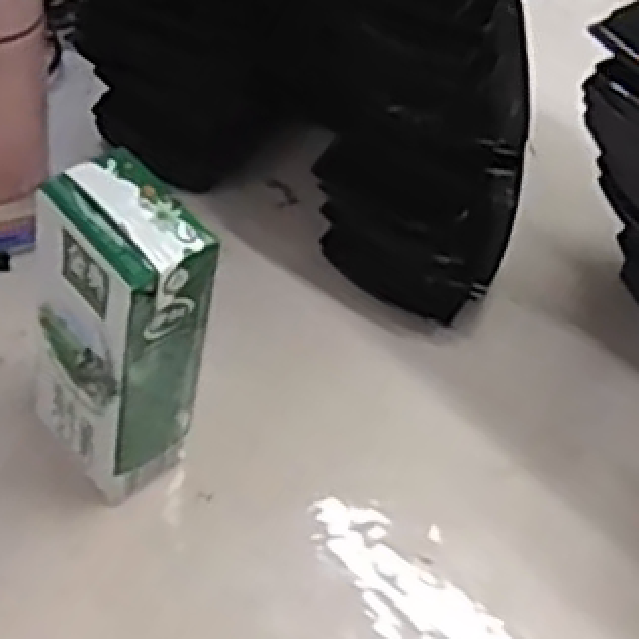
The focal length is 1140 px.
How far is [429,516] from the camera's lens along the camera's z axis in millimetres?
464

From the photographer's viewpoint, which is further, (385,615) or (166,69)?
(166,69)

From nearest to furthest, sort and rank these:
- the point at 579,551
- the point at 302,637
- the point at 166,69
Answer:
1. the point at 302,637
2. the point at 579,551
3. the point at 166,69

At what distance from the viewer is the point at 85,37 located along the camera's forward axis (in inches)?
21.88

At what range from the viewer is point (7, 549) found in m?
0.429

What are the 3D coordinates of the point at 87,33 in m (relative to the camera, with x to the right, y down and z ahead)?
(-0.116, -0.143, 0.555)

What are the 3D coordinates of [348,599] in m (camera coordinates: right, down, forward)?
(0.010, 0.104, 0.436)

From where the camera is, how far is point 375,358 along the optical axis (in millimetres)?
509

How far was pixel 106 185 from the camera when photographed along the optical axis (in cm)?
36.9

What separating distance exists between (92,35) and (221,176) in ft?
0.314

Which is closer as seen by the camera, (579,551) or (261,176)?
(579,551)

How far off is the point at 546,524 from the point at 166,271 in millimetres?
207

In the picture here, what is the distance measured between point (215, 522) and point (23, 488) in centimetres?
7.6

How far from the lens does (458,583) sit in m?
0.450

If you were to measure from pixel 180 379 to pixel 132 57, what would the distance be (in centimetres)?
21.5

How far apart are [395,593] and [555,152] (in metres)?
0.252

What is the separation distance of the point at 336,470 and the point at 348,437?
0.017 m

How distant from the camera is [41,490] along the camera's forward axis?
44.4 cm

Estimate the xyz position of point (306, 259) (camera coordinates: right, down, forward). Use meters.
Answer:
(-0.007, -0.029, 0.543)

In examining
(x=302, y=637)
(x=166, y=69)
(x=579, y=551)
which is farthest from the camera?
(x=166, y=69)

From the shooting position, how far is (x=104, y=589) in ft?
1.404

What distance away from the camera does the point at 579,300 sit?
0.557 m

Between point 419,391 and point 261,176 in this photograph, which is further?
point 261,176
